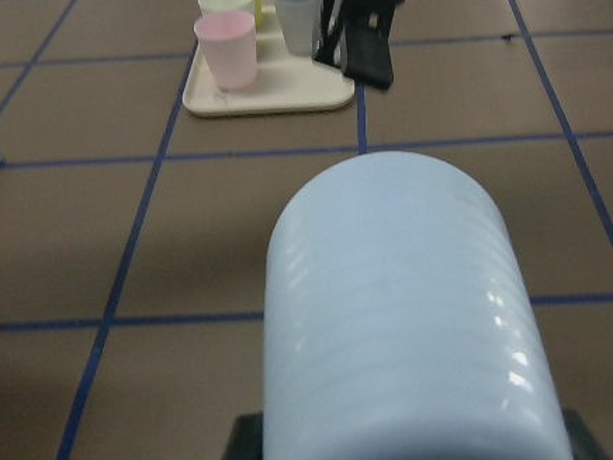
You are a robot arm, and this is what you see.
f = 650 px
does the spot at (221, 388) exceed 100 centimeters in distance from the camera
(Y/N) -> N
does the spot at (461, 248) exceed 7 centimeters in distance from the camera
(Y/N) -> Y
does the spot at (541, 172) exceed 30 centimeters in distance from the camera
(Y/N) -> Y
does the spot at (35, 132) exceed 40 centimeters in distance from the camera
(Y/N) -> Y
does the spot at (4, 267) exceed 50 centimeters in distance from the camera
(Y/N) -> Y
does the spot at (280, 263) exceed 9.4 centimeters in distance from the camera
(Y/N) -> Y
